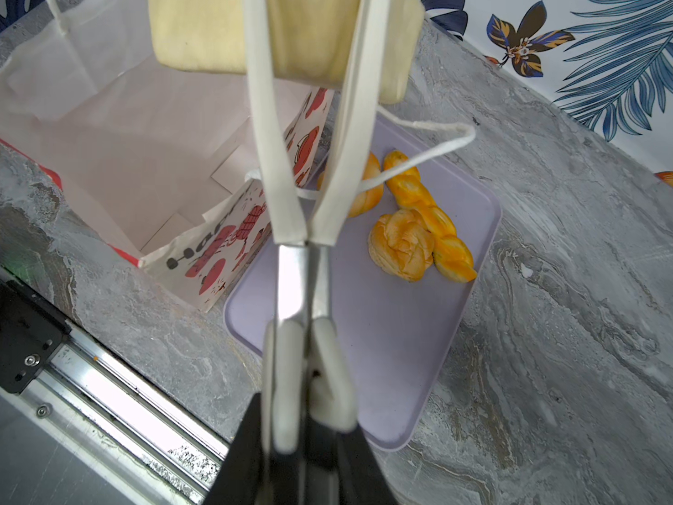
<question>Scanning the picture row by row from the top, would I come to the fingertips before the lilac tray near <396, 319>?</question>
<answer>no</answer>
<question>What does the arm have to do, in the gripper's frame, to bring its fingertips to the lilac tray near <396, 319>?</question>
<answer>right: 12.0 cm, down: 19.1 cm, forward: 26.5 cm</answer>
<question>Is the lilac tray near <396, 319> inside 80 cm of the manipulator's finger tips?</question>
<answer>yes</answer>
